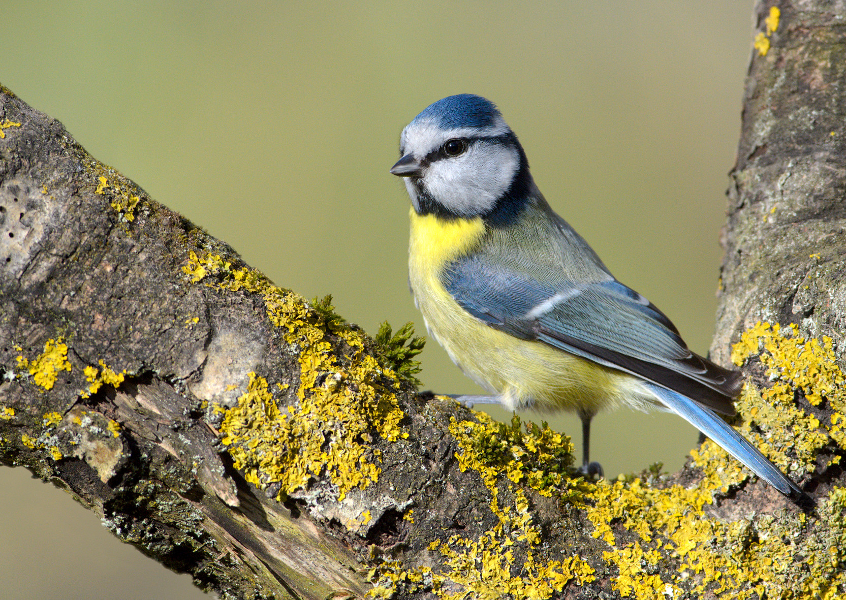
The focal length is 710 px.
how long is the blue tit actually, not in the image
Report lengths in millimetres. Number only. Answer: 110
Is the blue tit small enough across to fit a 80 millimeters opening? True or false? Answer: True.
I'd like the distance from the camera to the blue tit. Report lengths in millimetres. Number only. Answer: 142
